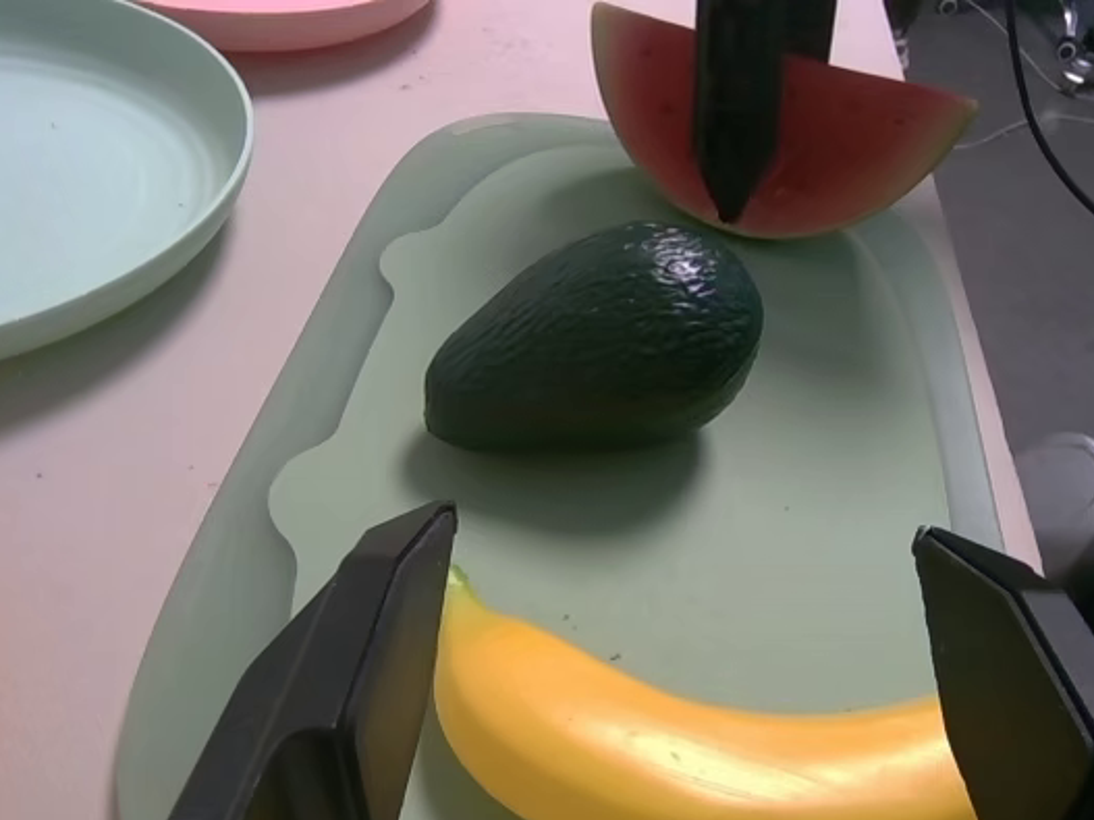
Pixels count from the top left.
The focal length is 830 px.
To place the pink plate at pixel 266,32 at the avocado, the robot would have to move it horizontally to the right in the image.
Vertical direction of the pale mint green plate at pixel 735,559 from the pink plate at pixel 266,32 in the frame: down
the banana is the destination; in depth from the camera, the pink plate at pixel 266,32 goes closer
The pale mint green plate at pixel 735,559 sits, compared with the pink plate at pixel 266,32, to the right in the photo.
